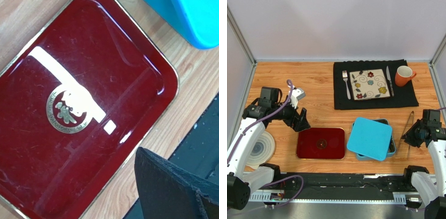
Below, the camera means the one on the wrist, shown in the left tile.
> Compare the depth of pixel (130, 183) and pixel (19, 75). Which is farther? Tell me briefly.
Of pixel (130, 183) and pixel (19, 75), the one sitting further away is pixel (130, 183).
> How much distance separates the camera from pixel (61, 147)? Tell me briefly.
In camera coordinates, pixel (61, 147) has a depth of 32.1 cm.
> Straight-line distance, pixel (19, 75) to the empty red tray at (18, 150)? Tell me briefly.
The estimated distance from the empty red tray at (18, 150) to pixel (19, 75) is 8.0 cm.
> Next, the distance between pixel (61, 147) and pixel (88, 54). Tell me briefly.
Going straight from pixel (61, 147) to pixel (88, 54) covers 10.8 cm.
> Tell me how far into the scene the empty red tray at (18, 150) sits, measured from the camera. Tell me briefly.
In camera coordinates, the empty red tray at (18, 150) has a depth of 29.8 cm.
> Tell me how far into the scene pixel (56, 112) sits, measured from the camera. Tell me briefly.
Along the camera's viewing axis, pixel (56, 112) is 31.7 cm out.
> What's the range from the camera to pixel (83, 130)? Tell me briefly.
The range from the camera to pixel (83, 130) is 33.3 cm.
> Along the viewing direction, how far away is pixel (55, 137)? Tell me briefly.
The z-distance from the camera to pixel (55, 137) is 31.7 cm.
